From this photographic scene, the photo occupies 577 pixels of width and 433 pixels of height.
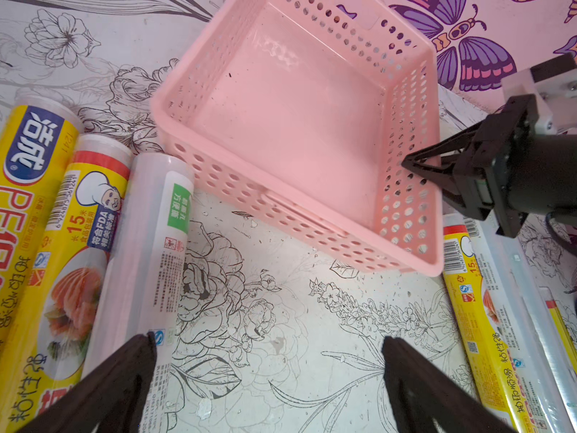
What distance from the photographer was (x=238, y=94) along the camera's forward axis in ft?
0.906

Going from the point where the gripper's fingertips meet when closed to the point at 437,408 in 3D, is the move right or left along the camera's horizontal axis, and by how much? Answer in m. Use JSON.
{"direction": "right", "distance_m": 0.051}

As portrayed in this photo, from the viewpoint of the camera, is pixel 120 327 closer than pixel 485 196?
Yes

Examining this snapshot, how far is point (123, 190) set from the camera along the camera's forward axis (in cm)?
17.3

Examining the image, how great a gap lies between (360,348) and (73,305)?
9.46 inches

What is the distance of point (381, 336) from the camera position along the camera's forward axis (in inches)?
10.45

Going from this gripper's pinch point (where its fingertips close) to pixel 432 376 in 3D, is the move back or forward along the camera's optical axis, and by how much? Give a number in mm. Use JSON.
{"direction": "back", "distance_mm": 18}

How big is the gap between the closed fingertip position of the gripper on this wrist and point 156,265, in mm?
102

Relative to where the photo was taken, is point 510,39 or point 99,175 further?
point 510,39

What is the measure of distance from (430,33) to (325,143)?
0.373m

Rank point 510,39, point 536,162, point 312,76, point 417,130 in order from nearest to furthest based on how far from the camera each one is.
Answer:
1. point 536,162
2. point 417,130
3. point 312,76
4. point 510,39

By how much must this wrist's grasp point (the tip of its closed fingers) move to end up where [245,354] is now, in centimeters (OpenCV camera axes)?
(-2.9, 5.8, 10.4)

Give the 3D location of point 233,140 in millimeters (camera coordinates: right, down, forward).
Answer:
(-61, -77, 255)

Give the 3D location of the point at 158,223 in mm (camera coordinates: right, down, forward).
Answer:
(-91, 4, 162)

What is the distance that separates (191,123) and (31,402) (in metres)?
0.214

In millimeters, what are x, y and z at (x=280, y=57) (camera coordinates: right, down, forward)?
(-13, -202, 326)

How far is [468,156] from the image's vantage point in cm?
19.2

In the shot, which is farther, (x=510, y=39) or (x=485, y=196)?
(x=510, y=39)

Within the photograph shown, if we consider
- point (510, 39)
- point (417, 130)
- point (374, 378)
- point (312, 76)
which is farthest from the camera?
point (510, 39)

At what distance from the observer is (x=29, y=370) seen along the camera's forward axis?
0.117 meters

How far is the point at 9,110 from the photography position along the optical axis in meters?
0.176

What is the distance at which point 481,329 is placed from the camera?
0.290 meters

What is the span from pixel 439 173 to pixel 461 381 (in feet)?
0.753

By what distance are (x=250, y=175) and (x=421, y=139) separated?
0.229m

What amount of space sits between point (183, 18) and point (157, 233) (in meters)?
0.272

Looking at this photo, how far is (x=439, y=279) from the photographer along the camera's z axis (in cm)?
33.3

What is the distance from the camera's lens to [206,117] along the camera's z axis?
24.8 centimetres
